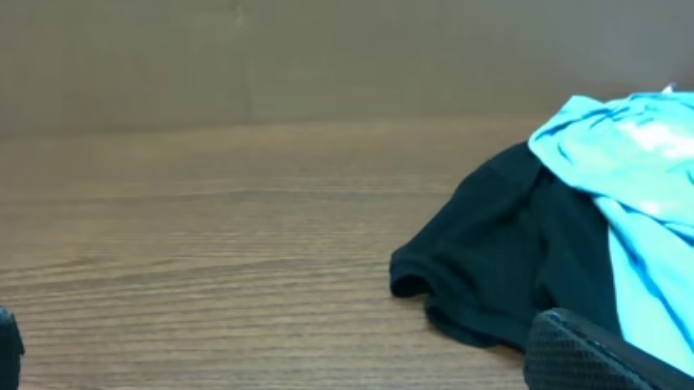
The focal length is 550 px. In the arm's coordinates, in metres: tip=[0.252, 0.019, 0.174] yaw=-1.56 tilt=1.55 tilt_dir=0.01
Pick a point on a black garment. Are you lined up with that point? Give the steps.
Black garment: at (506, 258)
Going straight down, the gripper lands: below the image
Offset right in the image ≈ 0.137 m
Offset up in the image ≈ 0.218 m
Image right, in the arm's axes = (cos(yaw), sin(yaw)) = (cos(-1.56), sin(-1.56)) = (0.011, -1.000)
Image up, in the arm's axes = (-sin(yaw), cos(yaw)) = (1.000, 0.011)
Move = offset right × image right + offset up × image up = 0.137 × (0.011, -1.000) + 0.218 × (1.000, 0.011) = (0.220, -0.135) m
Goal = tip + move = (0.252, 0.019) + (0.220, -0.135) = (0.472, -0.116) m
Distance to move = √(0.220² + (-0.135)²) = 0.258 m
Lined up (within 0.02 m)? 0.258 ≥ 0.02, so no
